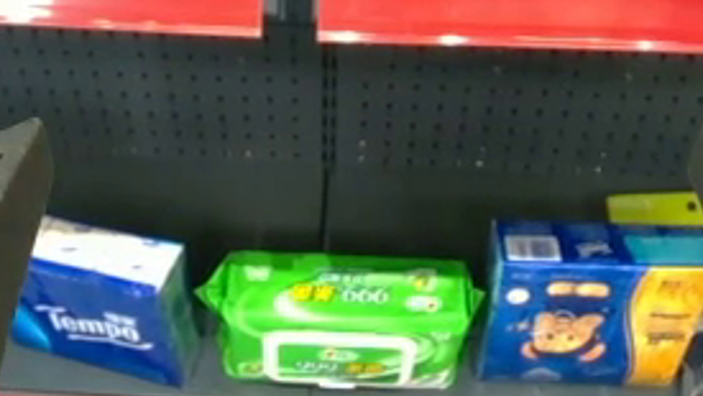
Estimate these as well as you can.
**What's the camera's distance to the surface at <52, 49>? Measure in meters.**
0.718 meters.

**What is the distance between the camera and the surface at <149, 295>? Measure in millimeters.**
563 millimeters.

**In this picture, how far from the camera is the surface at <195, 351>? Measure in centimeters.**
66.8 centimeters.

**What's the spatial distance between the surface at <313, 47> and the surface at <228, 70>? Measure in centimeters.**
7.8 centimeters.

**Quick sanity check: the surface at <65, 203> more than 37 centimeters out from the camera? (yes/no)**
Yes.

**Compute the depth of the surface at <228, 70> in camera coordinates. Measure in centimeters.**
72.6 centimeters.

